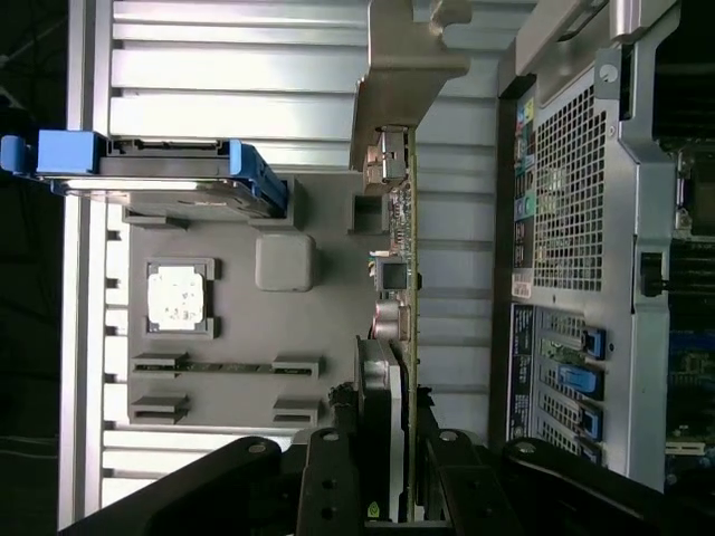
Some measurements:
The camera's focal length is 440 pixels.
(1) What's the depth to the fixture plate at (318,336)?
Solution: 362 mm
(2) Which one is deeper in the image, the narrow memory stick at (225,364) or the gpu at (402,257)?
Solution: the narrow memory stick
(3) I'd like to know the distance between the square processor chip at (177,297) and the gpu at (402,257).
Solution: 252 mm
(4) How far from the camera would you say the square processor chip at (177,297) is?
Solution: 344 mm
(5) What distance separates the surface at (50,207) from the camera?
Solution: 1203 mm
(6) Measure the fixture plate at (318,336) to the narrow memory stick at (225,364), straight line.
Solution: 79 mm
